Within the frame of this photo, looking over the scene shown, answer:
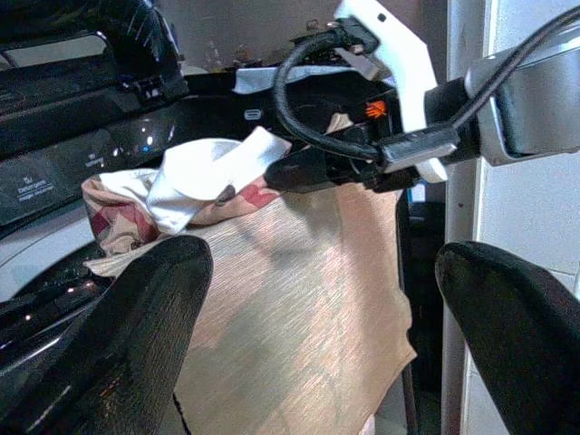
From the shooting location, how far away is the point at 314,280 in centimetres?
30.9

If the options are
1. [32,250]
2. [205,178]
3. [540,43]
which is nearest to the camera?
[540,43]

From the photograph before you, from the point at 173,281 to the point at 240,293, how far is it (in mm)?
175

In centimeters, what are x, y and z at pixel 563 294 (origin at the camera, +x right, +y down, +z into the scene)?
(5.0, 1.4, 6.8)

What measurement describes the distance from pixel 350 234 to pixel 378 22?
0.195 meters

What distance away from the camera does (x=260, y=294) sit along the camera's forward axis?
262mm

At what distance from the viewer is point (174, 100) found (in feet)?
2.113

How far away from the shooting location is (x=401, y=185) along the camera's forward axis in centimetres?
22.0

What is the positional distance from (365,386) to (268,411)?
161mm

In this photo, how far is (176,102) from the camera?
2.121ft

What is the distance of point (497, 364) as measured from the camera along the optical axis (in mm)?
76

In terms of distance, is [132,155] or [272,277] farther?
[132,155]

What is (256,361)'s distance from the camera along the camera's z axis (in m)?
0.269

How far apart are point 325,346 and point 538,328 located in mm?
288

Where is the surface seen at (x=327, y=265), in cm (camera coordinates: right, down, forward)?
(3.0, 4.0, 32.1)

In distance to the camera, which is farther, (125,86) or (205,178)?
(125,86)

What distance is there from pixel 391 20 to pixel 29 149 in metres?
0.516

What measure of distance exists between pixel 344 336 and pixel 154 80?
50.7 centimetres

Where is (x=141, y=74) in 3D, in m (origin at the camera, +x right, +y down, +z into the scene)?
(-0.242, -0.231, 0.592)

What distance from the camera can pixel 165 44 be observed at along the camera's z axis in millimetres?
605

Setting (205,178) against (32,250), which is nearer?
(205,178)

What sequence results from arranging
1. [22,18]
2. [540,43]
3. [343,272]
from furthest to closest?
[22,18], [343,272], [540,43]

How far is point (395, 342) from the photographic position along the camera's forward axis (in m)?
0.466
